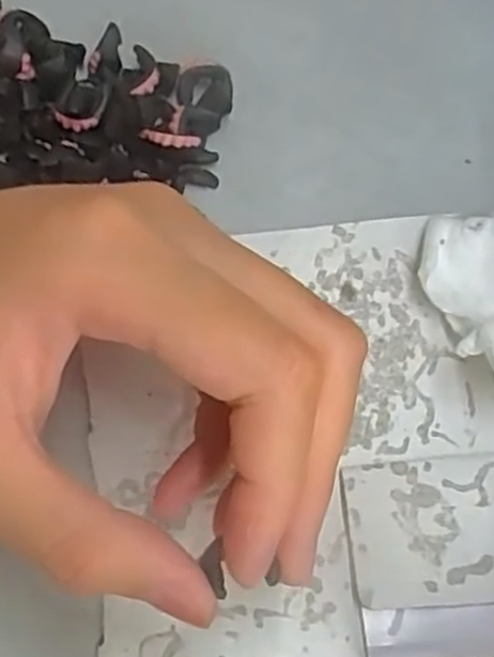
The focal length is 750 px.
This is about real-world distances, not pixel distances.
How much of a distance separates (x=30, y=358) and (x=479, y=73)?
172 millimetres

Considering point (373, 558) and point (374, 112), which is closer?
point (373, 558)

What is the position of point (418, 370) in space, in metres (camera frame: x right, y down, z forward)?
(0.047, 0.012, 0.203)

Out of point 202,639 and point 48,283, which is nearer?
point 48,283

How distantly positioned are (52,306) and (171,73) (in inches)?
4.52

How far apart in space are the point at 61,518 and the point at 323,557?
0.252ft

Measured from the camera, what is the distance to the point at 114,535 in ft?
0.452

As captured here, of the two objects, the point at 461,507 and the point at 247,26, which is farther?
the point at 247,26

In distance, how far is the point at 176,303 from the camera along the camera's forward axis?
0.129 meters

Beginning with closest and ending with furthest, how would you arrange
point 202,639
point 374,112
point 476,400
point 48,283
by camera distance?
point 48,283, point 202,639, point 476,400, point 374,112

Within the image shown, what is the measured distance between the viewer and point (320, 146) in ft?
0.754

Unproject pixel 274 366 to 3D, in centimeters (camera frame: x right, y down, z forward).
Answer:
(0.5, 0.7, 12.7)

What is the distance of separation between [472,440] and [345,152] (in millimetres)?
94

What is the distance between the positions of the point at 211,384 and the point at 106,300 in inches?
0.90

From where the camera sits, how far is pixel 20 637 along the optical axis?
0.182m

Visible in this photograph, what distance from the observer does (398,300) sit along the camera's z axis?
211 mm

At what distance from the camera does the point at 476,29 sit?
24.4cm

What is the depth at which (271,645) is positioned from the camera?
0.589 feet

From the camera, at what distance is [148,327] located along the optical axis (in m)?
0.130

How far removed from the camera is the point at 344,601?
18.3 cm

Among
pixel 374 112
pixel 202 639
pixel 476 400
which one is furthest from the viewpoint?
pixel 374 112

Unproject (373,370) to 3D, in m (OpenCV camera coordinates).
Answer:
(0.035, 0.012, 0.204)
